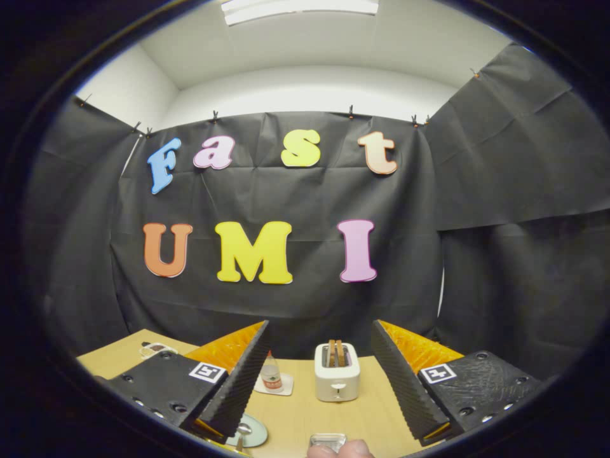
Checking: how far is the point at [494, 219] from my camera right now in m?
Roughly 0.436 metres.
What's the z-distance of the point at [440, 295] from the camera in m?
That's 0.725 metres.
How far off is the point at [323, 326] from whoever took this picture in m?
Somewhere near 0.796 metres.
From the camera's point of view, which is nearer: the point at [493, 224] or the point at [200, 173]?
The nearer one is the point at [493, 224].
